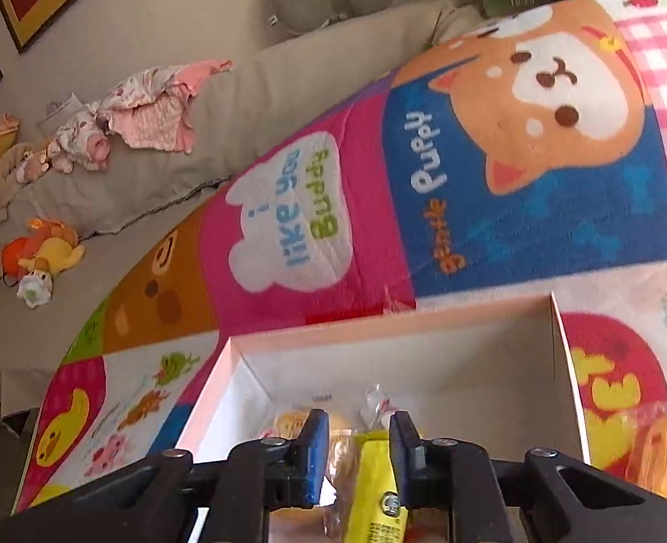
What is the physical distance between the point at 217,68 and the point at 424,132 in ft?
2.99

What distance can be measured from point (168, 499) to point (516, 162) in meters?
0.29

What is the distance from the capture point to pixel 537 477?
75 mm

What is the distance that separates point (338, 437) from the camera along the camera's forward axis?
0.767 feet

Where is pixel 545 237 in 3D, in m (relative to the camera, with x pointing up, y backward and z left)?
(0.025, -0.285, -0.143)

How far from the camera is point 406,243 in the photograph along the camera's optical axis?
1.085ft

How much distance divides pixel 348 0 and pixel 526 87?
31.47 inches

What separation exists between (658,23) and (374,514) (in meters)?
0.38

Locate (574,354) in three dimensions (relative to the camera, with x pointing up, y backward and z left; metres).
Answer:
(-0.048, -0.248, -0.148)

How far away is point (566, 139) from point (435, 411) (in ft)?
0.65

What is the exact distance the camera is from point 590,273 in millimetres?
275

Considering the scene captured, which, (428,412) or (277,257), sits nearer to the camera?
(428,412)

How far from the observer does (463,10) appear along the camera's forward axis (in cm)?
75.9

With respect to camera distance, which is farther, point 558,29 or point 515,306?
point 558,29

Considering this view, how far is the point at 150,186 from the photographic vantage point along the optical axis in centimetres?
121.3

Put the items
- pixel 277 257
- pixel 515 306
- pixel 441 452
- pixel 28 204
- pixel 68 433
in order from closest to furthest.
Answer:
pixel 441 452 < pixel 515 306 < pixel 277 257 < pixel 68 433 < pixel 28 204

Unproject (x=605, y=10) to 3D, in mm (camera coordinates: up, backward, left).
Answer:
(218, -272, -212)

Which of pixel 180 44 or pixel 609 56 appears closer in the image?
pixel 609 56

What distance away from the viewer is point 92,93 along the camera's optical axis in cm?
135.2

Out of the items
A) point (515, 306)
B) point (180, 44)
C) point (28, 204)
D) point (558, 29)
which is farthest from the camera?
point (28, 204)

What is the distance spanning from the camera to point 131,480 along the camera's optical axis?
0.248 feet

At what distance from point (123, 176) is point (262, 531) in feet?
4.42

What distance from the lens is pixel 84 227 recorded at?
1.40 m
